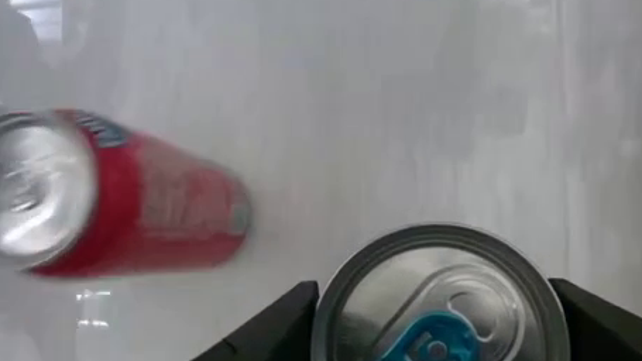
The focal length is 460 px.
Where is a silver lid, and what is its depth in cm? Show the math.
Location: (440, 344)
Edges: (312, 355), (567, 355)
Span in the image = 567 − 312 = 255 px
Actual span ≈ 4.9 cm
Depth = focal length × actual span ÷ span in the image = 460 × 4.9 ÷ 255 = 8.8 cm
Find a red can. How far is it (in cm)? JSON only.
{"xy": [86, 199], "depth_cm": 14.6}
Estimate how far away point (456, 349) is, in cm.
8.8
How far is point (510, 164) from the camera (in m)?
0.256
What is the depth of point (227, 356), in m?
0.070
